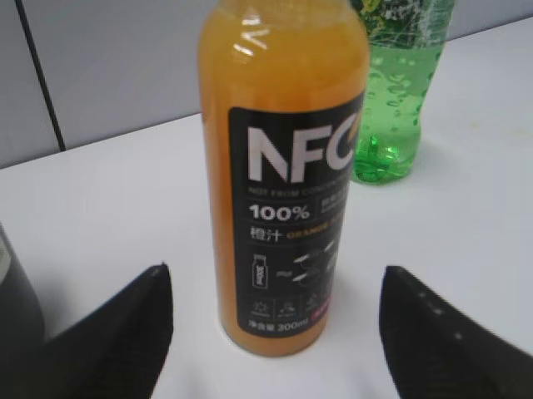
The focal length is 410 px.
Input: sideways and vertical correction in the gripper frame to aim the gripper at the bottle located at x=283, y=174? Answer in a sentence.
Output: Move the gripper 0.1 in to the right and 1.3 in up.
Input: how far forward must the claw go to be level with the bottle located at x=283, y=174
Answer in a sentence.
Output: Along the gripper's pointing direction, the bottle located at x=283, y=174 lies ahead of the fingertips by 0.6 in.
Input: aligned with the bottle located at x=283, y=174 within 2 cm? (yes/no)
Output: no
